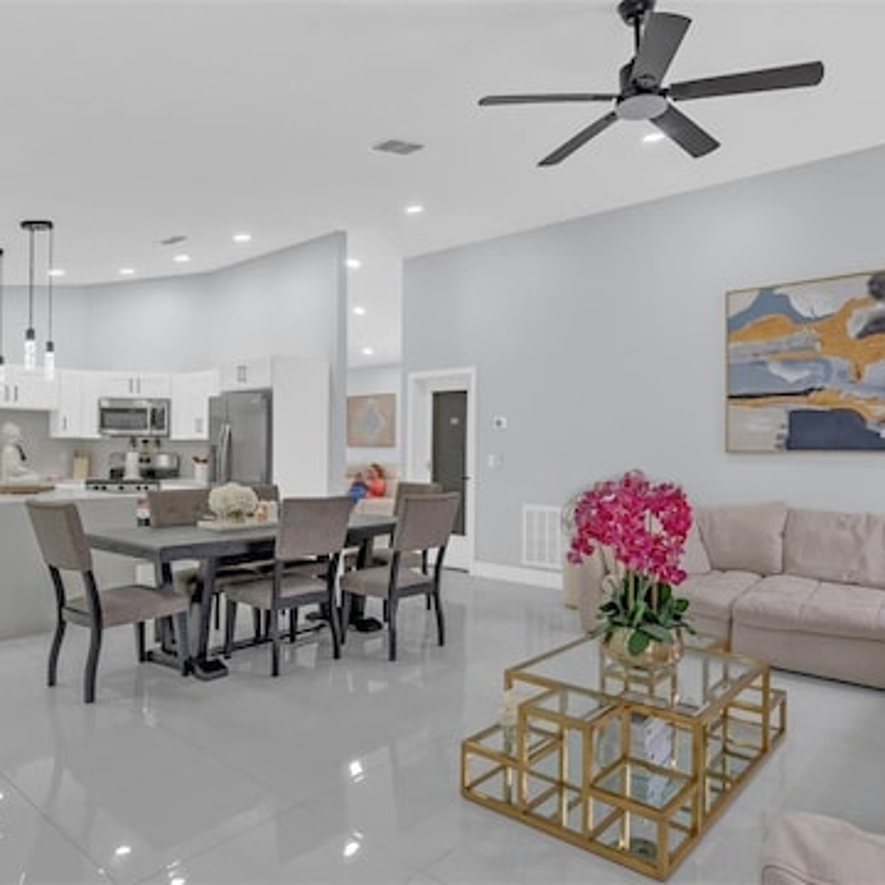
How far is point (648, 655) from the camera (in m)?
2.574
